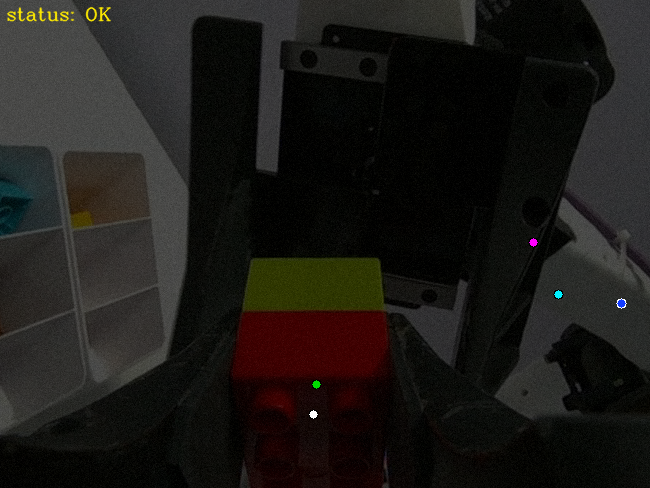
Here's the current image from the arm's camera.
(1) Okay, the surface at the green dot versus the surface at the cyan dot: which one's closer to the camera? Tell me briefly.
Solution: The surface at the green dot is nearer.
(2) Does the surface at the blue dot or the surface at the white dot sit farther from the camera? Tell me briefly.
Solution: Probably the surface at the blue dot.
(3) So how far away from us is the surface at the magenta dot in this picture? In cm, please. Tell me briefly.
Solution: About 16.0 cm from the camera.
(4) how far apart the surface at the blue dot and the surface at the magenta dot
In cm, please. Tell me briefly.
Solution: ~25.1 cm
